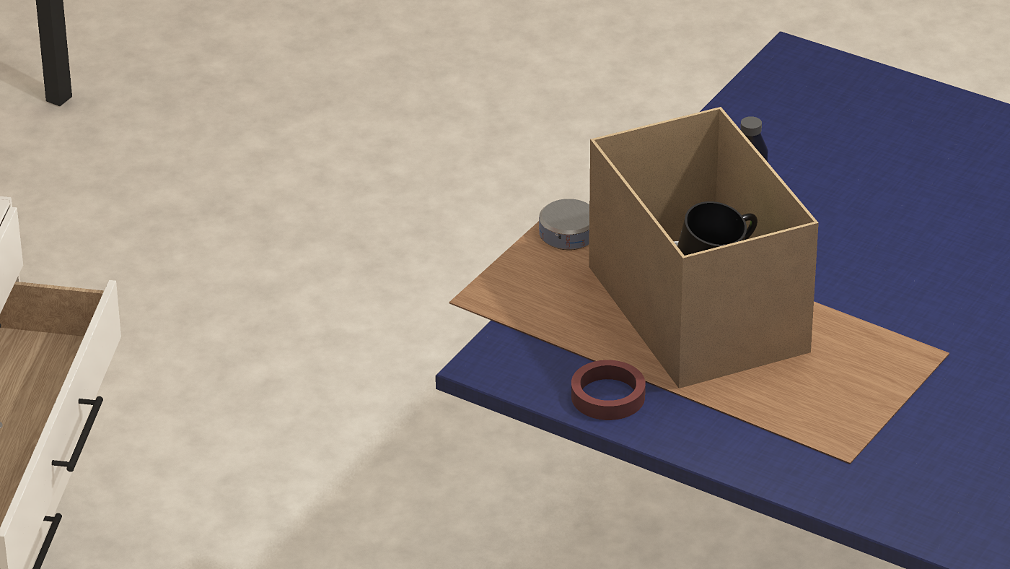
- I want to know how far the can near [565, 224] is from pixel [1003, 255]. Report lengths in meters. Format: JSON
- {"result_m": 0.63}
- I want to know how far pixel [663, 335] is from pixel [47, 170]. Report lengths in meters. Format: JSON
- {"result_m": 2.13}
- I want to know how far pixel [700, 100] is from pixel [755, 222]. Report lengths in meters. Format: JSON
- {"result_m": 2.01}
- I want to know how far pixel [602, 261] is from pixel [773, 430]. Report lengths in meters. Format: JSON
- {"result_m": 0.39}
- So which is further, the can near [565, 224] or pixel [47, 170]? Format: JSON
- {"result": "pixel [47, 170]"}
- Find the depth of pixel [700, 100]. Report lengths in meters. Format: JSON
- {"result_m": 6.78}
- Find the distance between pixel [602, 261] and the camera. Report lengths in meters. Format: JSON
- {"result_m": 4.94}
